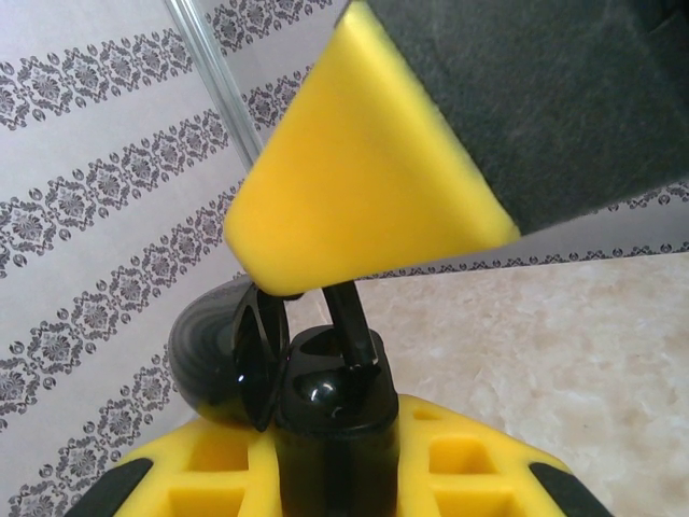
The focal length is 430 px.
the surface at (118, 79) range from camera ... 0.60 meters
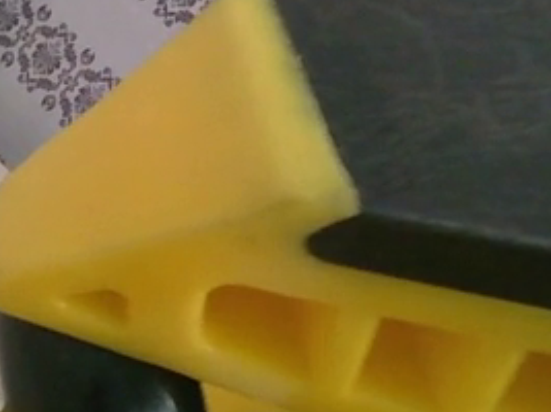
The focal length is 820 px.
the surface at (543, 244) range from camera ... 0.06 meters
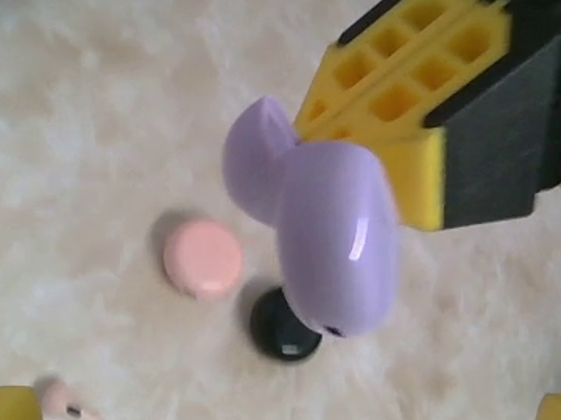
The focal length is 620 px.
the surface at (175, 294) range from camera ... 0.36 meters
